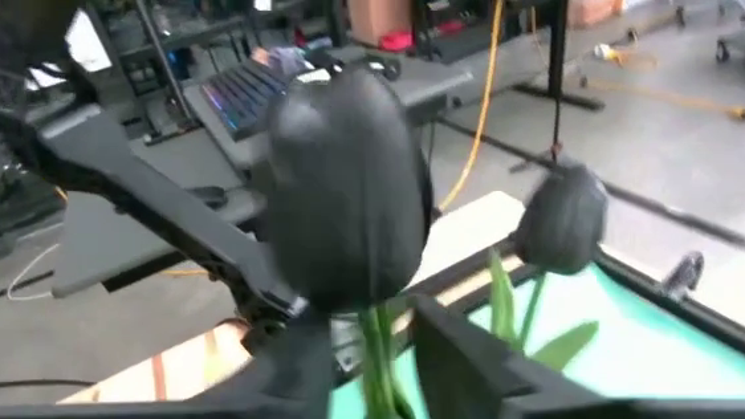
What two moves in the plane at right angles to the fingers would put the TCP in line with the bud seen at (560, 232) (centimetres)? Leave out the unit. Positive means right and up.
7.2, 0.1

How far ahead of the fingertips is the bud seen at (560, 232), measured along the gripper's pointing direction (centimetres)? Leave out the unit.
5.5

